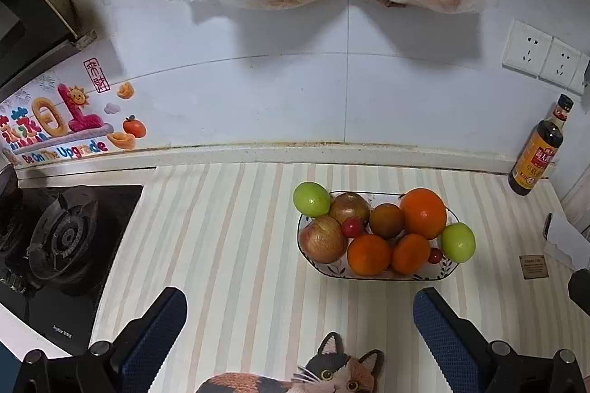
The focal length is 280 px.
What's the 3D distance the red apple located at (322, 239) to the striped mat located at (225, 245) in centimetres?
17.8 cm
Does the red apple stretch wider than 3 cm? (yes/no)
Yes
The gas stove located at (64, 236) from the patterned white bowl located at (443, 273), distance in centimetres?
75.8 cm
